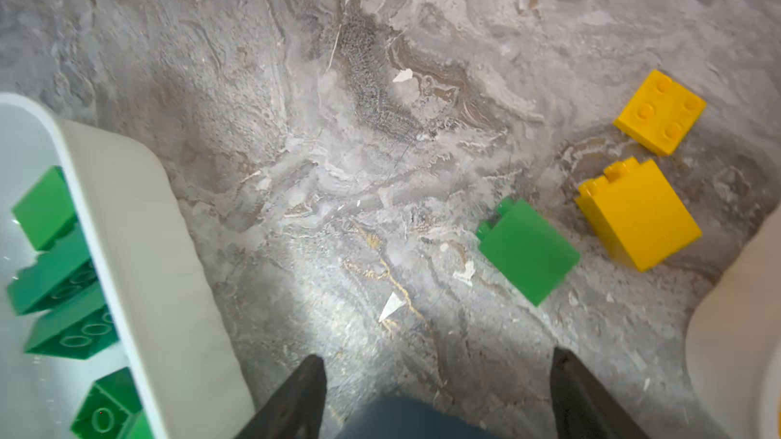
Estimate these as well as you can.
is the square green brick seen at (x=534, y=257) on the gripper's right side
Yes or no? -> yes
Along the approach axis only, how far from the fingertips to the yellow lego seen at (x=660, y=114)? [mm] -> 104 millimeters
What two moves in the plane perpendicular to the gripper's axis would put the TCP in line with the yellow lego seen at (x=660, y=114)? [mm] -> 121 millimeters to the right, then 42 millimeters up
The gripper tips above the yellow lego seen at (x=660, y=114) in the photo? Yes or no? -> no
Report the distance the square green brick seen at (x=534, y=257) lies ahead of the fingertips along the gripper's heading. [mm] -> 62 millimeters
